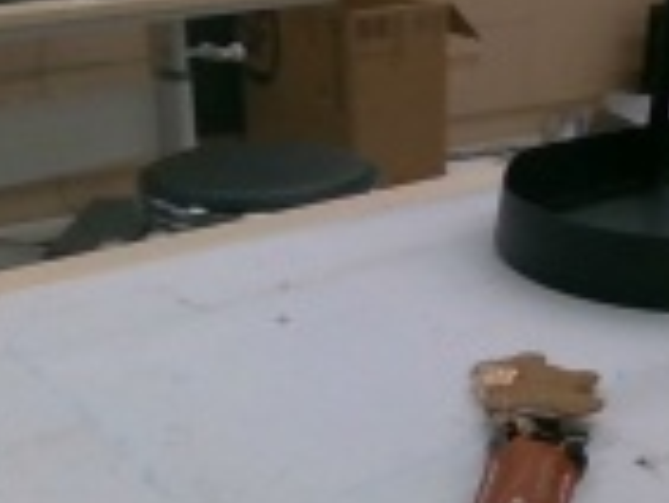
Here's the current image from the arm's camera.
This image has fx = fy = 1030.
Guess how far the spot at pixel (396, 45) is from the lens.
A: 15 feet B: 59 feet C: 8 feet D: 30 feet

C

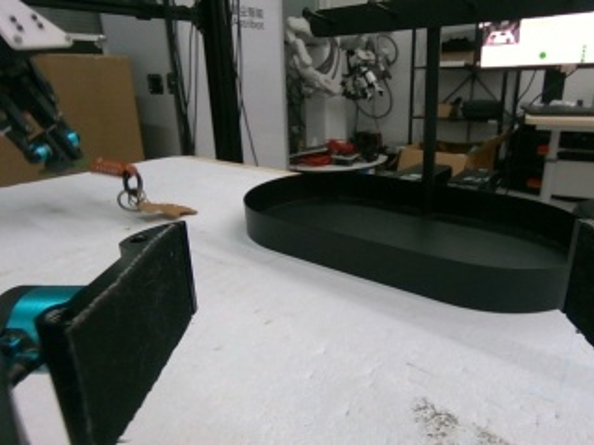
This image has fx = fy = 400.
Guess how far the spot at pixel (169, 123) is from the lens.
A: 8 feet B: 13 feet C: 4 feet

A

